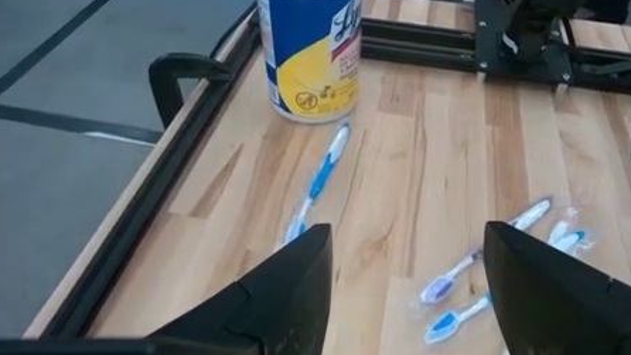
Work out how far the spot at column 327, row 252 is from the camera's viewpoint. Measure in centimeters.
9.3 centimeters.
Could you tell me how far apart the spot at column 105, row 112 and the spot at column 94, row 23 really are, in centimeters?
69.2 centimeters.
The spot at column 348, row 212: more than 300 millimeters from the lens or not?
Yes.
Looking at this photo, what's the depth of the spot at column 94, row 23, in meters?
2.297 meters.
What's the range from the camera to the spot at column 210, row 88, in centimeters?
55.8 centimeters.
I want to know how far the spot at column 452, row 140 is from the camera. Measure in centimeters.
51.0 centimeters.
